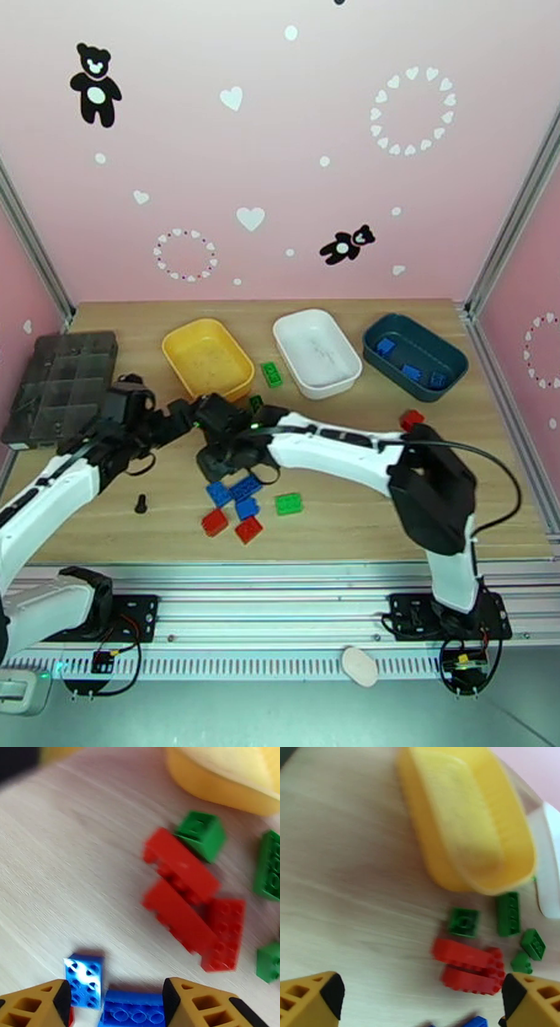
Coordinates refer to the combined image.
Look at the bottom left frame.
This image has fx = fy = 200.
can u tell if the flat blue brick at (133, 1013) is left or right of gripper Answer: Right.
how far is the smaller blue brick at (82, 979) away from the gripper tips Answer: About 7.4 centimetres.
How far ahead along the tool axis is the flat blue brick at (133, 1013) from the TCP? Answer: About 2.2 centimetres.
